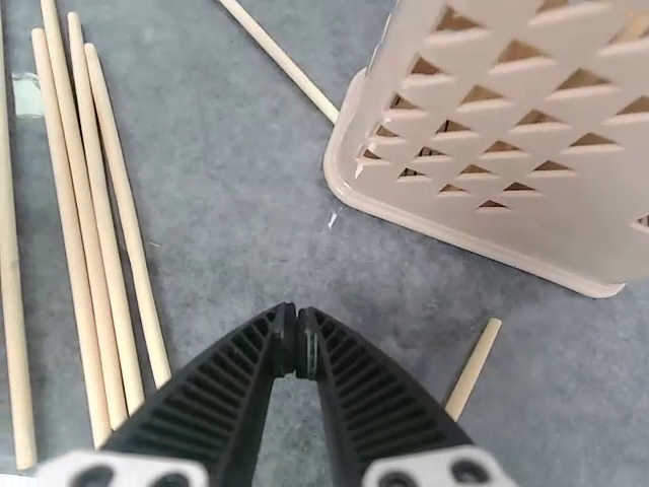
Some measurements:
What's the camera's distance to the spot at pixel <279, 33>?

Estimated at 21.7 cm.

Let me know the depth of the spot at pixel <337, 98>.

Depth: 21.1 cm.

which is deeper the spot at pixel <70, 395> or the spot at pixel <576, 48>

The spot at pixel <70, 395>, I'd say.

